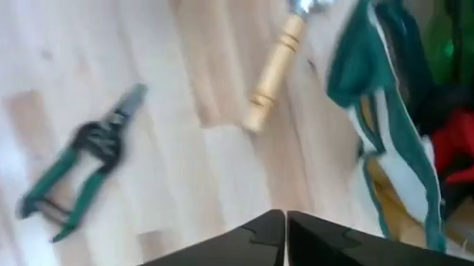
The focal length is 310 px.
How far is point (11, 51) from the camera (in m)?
0.273
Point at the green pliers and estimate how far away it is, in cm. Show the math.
Pixel: (98, 138)
Edges: (71, 142), (109, 173)
Apparent size = √((109 − 71)² + (173 − 142)²) = 49 px
True size ≈ 4.5 cm
Distance from the camera = focal length × true size ÷ apparent size = 310 × 4.5 ÷ 49 = 28.5 cm
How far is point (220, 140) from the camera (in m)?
0.267
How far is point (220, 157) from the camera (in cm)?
26.9
